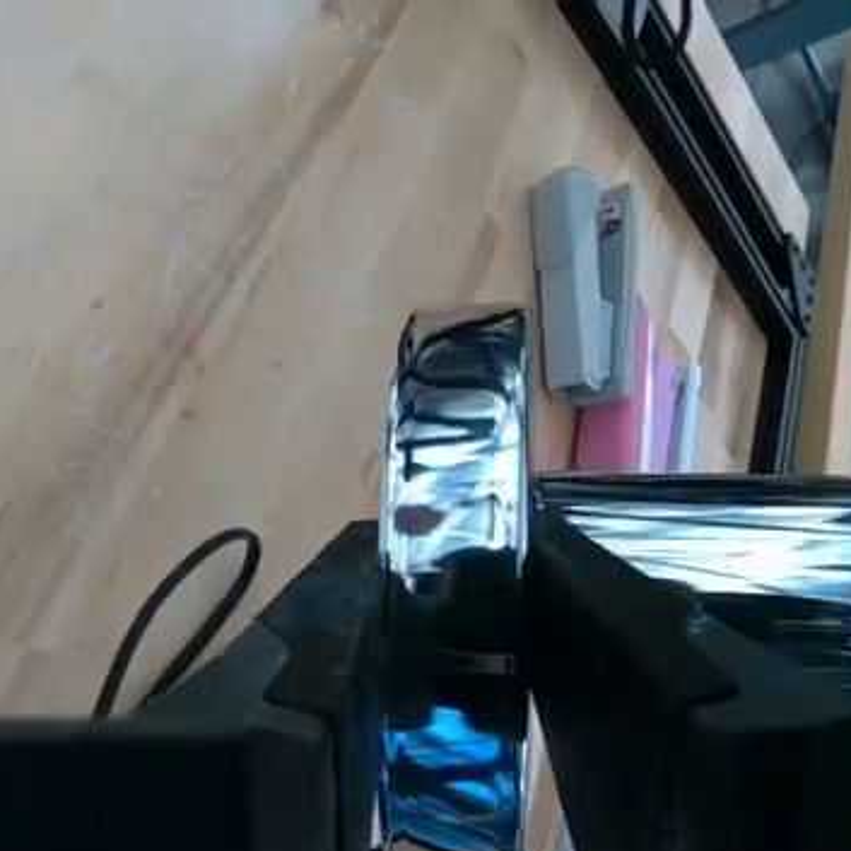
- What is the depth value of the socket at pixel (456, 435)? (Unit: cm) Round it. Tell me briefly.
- Depth: 9 cm.
